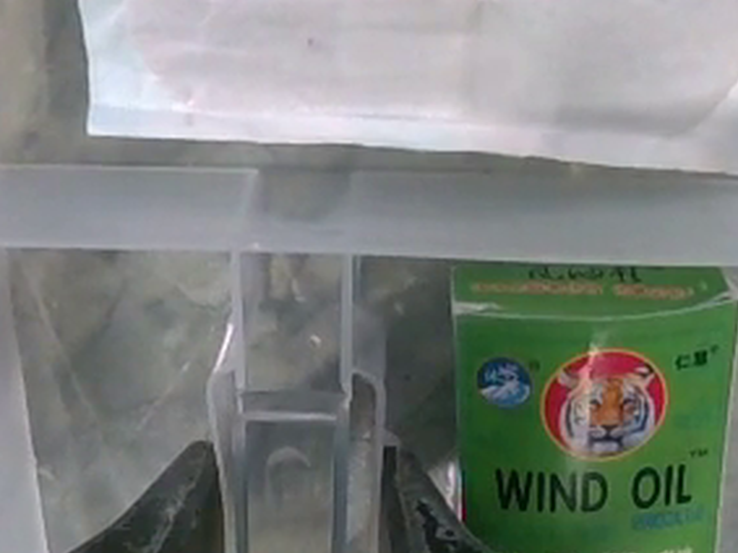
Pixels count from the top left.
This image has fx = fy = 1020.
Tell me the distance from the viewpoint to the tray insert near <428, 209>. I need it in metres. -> 0.133
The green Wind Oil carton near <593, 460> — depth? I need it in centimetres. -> 12.5
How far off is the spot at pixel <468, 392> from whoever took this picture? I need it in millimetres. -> 125
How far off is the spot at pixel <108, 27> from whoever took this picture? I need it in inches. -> 4.9
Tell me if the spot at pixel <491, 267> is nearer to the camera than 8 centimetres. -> no
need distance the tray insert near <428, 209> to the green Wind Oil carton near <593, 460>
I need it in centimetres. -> 3.8
